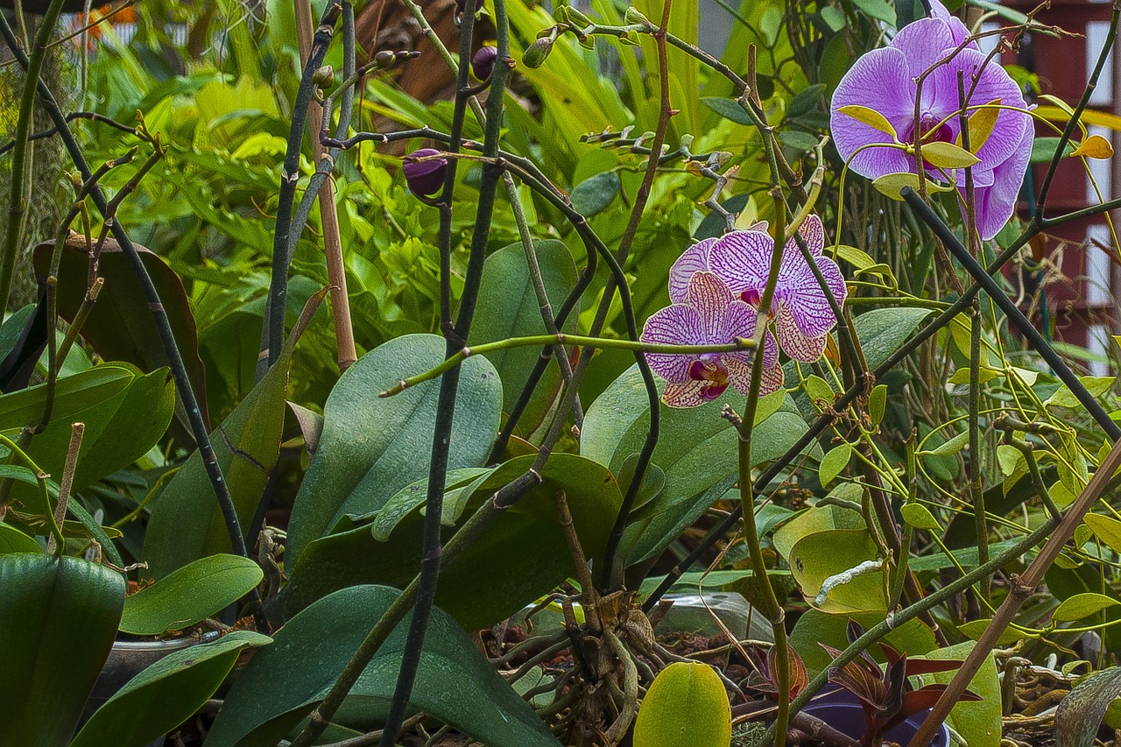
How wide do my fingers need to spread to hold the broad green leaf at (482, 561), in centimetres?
About 8.5 centimetres across.
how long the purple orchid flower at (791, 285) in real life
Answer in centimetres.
close to 9.4 centimetres
